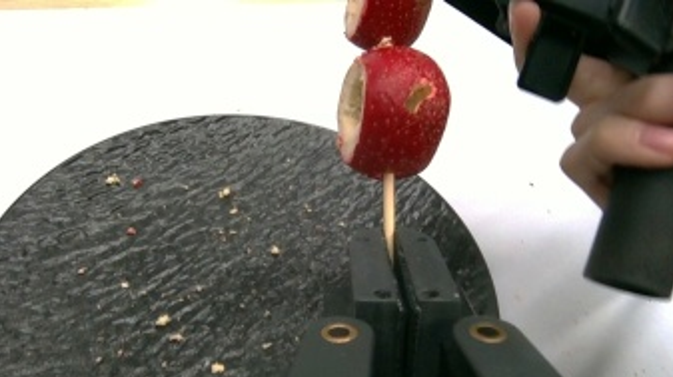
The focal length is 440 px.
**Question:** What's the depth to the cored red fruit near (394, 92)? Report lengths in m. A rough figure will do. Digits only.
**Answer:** 0.09

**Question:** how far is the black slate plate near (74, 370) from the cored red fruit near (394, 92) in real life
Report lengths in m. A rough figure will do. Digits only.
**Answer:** 0.14

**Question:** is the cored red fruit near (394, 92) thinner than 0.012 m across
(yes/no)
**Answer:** No.

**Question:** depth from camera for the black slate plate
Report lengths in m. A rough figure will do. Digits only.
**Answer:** 0.14

